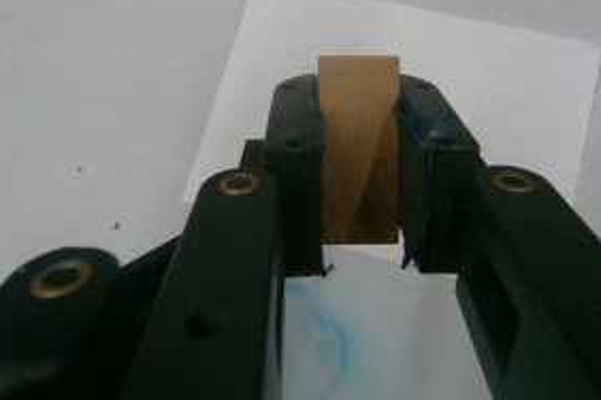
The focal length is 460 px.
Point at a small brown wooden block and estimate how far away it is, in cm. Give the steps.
Location: (356, 77)
Edge pixels: (359, 56), (359, 243)
Span in the image = 243 - 56 = 187 px
Physical span ≈ 4.0 cm
Distance = focal length × physical span / span in the image = 460 × 4.0 / 187 = 9.8 cm
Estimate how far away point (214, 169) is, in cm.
18.7
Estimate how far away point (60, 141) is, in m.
0.198
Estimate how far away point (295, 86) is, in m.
0.103
